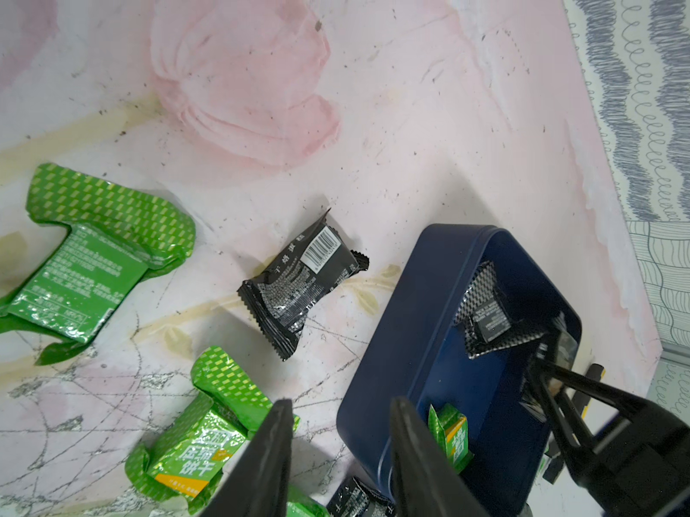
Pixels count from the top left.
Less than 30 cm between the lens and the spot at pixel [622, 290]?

nope

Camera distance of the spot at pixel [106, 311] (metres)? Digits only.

0.131

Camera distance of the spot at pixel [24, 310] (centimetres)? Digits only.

11.7

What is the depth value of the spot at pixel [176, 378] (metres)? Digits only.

0.165

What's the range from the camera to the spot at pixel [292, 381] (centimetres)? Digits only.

20.1

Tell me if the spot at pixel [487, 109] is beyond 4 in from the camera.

yep

